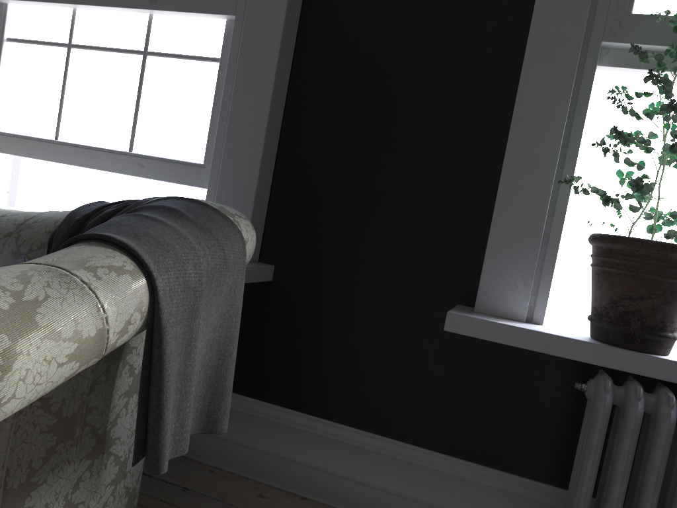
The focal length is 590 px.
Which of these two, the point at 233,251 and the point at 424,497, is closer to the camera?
the point at 233,251

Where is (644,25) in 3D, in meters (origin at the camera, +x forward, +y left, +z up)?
(1.95, -1.02, 0.80)

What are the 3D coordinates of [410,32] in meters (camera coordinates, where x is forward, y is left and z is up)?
(2.30, -0.28, 0.92)

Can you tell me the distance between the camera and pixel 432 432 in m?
2.30

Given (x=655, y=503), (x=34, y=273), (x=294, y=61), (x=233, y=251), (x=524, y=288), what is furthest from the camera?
(x=294, y=61)

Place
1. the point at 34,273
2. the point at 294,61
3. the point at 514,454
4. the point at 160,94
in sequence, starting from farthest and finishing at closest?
the point at 160,94 > the point at 294,61 > the point at 514,454 > the point at 34,273

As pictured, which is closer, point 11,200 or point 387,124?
point 387,124

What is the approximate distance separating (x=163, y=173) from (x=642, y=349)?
6.55 ft

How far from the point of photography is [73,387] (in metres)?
1.24

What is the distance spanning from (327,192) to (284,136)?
31cm

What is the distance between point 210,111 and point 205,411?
1.53 meters

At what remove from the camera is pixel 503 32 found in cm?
219

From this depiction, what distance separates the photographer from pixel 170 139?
8.56ft

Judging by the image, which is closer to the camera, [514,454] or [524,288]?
[524,288]

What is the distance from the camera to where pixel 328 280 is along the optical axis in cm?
242

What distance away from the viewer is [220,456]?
254cm

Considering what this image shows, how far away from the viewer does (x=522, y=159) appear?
2.05 meters

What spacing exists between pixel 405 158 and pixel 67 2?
1.73 metres

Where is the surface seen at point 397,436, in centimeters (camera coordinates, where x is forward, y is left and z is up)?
(234, -24, -68)

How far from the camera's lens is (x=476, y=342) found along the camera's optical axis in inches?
88.2

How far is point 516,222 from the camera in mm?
2054

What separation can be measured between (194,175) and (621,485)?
1970mm

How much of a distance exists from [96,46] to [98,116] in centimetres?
32
